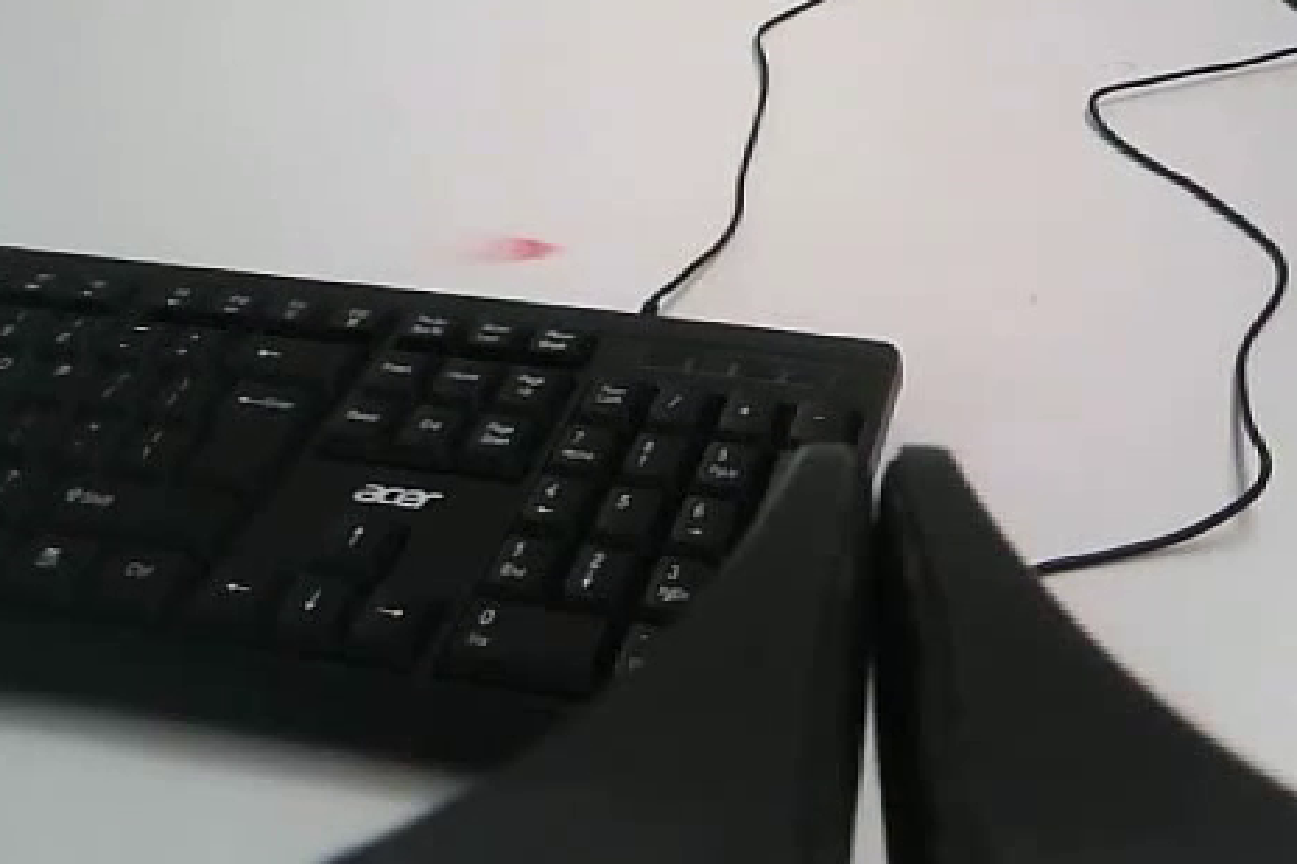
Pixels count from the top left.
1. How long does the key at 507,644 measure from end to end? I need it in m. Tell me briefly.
Tip to tip, the key at 507,644 measures about 0.033 m.
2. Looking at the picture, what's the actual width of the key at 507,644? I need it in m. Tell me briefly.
In reality, the key at 507,644 is 0.017 m wide.
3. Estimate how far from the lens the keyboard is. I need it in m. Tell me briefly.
Along the camera's viewing axis, the keyboard is 0.326 m out.
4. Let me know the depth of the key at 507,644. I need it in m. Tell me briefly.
Relative to the camera, the key at 507,644 sits at a depth of 0.295 m.
